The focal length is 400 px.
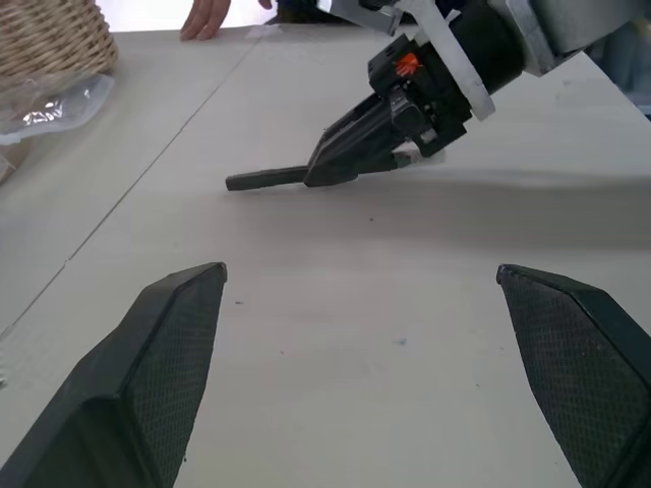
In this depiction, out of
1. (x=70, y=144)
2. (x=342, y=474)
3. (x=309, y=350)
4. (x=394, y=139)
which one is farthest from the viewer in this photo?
(x=70, y=144)

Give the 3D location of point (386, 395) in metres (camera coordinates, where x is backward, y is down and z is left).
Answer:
(-0.167, 0.063, -0.025)

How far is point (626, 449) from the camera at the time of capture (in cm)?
6.1

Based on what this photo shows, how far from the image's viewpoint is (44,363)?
0.636ft

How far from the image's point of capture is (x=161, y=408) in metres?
0.066

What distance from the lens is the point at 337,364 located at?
0.179 meters

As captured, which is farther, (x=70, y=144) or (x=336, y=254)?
(x=70, y=144)

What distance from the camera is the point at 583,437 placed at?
7.0 centimetres

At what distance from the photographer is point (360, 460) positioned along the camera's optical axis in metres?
0.148

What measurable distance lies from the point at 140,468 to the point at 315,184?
0.729 ft

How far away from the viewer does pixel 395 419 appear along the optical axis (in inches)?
6.25

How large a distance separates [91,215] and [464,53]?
0.258 metres

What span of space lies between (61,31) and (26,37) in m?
0.036

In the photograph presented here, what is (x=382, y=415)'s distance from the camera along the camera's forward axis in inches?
6.32

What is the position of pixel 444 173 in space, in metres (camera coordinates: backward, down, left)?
(-0.281, -0.050, -0.083)

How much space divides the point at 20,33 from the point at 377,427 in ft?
1.574

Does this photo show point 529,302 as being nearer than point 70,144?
Yes

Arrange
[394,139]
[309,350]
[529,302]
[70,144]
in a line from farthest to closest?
[70,144], [394,139], [309,350], [529,302]

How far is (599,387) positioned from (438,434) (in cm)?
9.9

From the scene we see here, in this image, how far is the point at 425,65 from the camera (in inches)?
8.35

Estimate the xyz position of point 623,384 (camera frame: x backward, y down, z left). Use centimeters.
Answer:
(-6.2, 2.2, -4.6)

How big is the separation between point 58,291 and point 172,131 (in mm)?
191

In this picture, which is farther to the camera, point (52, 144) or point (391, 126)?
point (52, 144)
